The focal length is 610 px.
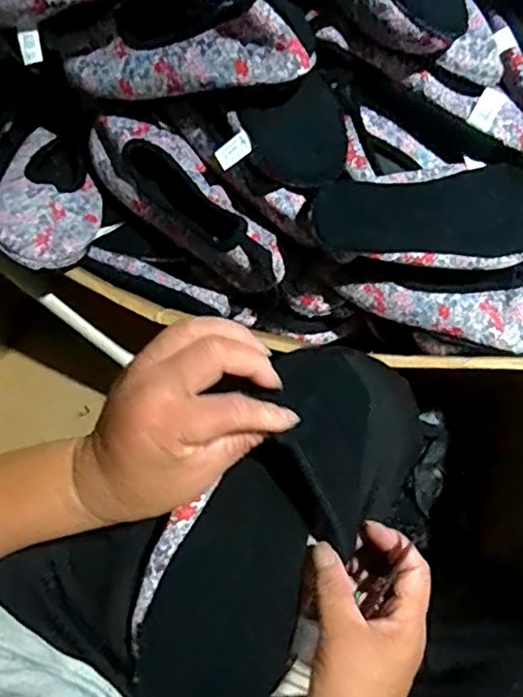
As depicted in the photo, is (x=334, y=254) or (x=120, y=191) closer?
(x=334, y=254)

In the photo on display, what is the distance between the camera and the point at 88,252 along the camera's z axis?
0.65 meters

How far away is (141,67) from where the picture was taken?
0.57 meters

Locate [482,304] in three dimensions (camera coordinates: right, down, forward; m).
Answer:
(0.224, -0.044, 0.596)

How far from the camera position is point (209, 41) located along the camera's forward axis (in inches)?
21.05

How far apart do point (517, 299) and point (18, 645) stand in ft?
1.69

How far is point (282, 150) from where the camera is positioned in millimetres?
565

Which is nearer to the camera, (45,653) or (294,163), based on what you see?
(45,653)

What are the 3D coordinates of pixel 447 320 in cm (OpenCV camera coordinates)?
(18.9, -2.8, 60.0)

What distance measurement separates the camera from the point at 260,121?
1.872 feet

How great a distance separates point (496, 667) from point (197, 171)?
0.50 meters

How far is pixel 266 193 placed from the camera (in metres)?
0.57

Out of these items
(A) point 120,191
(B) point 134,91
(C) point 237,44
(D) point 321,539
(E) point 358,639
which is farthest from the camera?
(A) point 120,191

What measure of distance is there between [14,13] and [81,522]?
447mm

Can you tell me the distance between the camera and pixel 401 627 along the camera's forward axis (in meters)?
0.35

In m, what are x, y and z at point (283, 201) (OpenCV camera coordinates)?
(0.022, -0.136, 0.566)

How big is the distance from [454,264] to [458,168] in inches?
3.94

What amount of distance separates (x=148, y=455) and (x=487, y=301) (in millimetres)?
408

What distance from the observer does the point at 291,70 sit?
0.53m

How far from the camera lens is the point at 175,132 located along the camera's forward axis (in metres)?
0.63

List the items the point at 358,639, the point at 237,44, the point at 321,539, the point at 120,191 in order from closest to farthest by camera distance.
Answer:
the point at 358,639 → the point at 321,539 → the point at 237,44 → the point at 120,191

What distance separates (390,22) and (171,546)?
454 mm

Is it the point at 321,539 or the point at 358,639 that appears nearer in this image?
the point at 358,639
